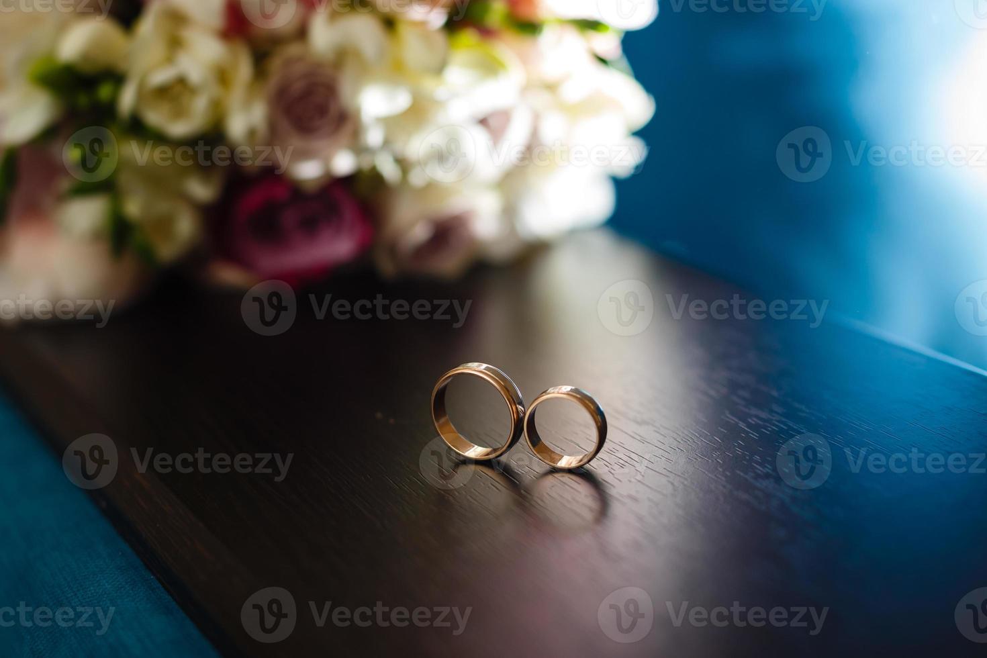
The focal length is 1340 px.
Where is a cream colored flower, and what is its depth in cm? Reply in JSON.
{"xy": [434, 228], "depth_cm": 43.6}
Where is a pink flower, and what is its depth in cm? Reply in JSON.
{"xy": [292, 229], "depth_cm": 41.9}
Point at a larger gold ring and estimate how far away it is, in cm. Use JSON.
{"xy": [504, 393], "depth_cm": 33.0}
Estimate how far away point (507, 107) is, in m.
0.418
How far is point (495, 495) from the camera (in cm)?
31.9
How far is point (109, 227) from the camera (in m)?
0.405
